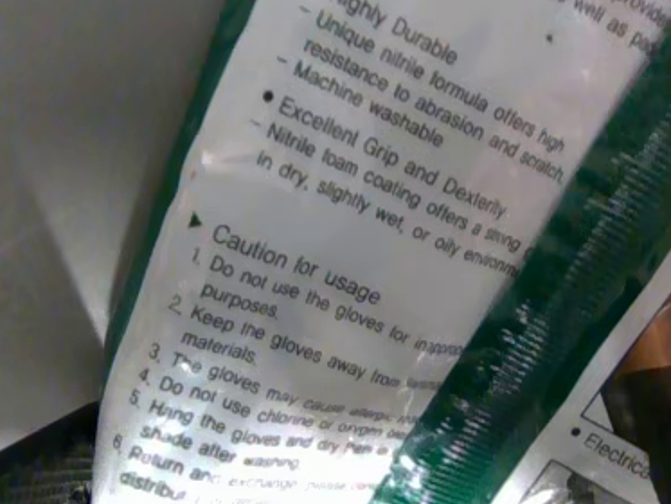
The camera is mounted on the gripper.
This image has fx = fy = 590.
What is the distance between the camera and the point at <263, 499> in cm? Digits only.
=> 9.3
Let me know the depth of the glove packet at <396, 229>. In cm, please. Digits only.
=> 7.9
What's the depth to the point at <146, 296> in cm? Digits only.
=> 8.1
How far back from the lens is the point at <130, 191> in cm? Digits only.
=> 7.9
distance from camera to the point at <412, 184> in cm? Digits only.
=> 7.8
quick q: the point at <536, 126> under 20 centimetres from the cam?
=> yes
i need the depth for the point at <211, 317>
In cm, please. Digits only.
=> 8.1
